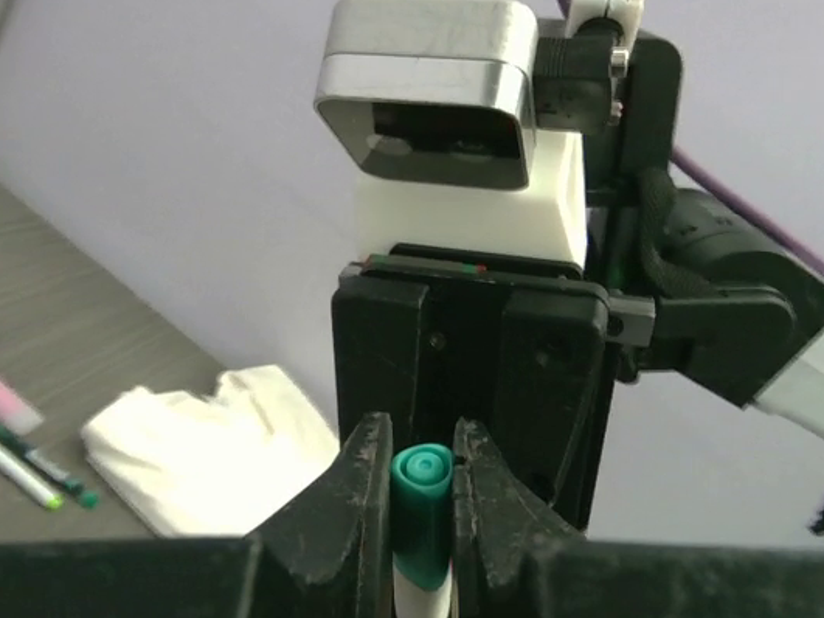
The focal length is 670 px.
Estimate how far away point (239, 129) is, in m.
0.661
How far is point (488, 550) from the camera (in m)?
0.076
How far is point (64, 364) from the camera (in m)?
0.570
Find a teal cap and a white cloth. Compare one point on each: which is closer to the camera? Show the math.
Teal cap: pixel (424, 463), depth ≈ 11.9 cm
White cloth: pixel (205, 460), depth ≈ 55.1 cm
Comparison: 11.9 < 55.1
Closer to the camera: teal cap
